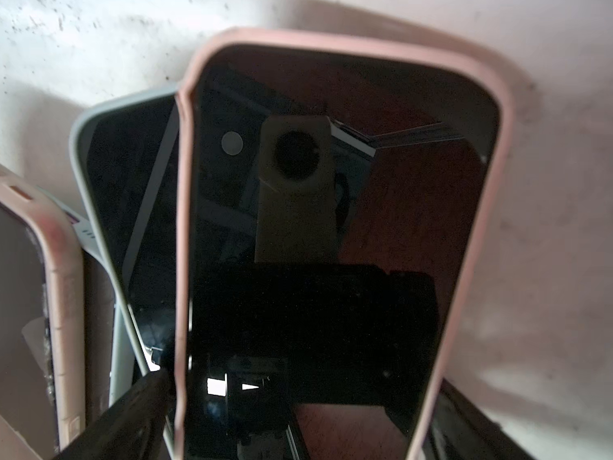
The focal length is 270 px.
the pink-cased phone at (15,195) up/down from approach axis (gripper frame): up: 6 centimetres
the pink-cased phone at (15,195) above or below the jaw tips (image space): above
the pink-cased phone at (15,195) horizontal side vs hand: left
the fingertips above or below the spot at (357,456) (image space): above
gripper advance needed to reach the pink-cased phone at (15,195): 3 centimetres
